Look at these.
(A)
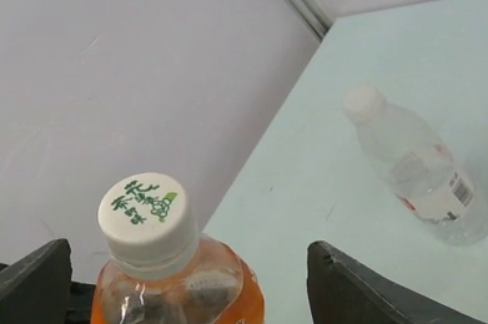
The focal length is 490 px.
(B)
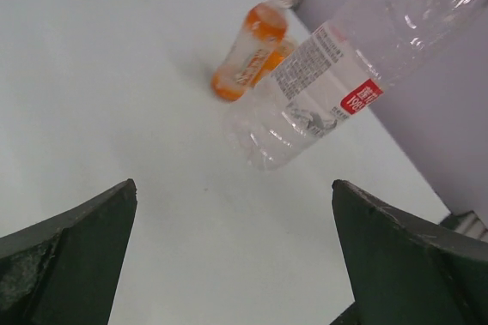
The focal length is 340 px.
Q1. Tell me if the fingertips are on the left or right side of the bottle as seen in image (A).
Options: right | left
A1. left

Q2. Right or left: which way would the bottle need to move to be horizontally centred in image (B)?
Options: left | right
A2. left

